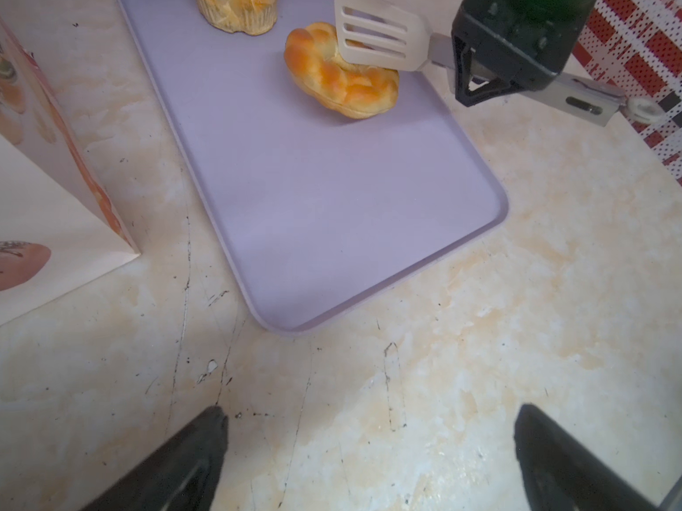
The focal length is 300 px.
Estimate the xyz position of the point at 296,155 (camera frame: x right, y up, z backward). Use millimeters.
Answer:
(-39, 87, -281)

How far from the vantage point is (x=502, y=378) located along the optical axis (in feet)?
0.77

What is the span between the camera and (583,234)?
0.31 meters

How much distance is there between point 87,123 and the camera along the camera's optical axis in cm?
26.5

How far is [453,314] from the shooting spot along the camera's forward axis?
25.0 cm

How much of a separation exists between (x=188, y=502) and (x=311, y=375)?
133mm

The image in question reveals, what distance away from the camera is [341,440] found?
0.20 m

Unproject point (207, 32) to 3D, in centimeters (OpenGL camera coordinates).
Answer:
(-13.4, 21.4, -32.1)

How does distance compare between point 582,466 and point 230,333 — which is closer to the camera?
point 582,466

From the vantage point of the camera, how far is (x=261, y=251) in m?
0.24

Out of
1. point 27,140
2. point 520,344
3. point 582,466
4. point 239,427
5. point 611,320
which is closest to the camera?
point 582,466

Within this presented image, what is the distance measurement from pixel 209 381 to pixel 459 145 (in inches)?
12.30

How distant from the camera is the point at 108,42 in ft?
0.98

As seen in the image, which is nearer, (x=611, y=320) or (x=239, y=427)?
(x=239, y=427)

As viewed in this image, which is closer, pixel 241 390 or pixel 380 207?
pixel 241 390

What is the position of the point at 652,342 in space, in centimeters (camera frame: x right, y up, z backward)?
(31.6, -8.3, -26.9)

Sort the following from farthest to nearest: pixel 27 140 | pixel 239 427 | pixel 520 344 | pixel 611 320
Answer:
pixel 611 320 > pixel 520 344 > pixel 239 427 > pixel 27 140

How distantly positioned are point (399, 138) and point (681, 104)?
0.46m

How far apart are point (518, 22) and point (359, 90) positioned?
0.13 metres

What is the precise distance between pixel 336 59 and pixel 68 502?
32.9 centimetres

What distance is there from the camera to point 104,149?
0.26 meters

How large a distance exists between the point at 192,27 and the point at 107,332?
0.29 m

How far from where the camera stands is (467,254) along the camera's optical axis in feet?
0.90
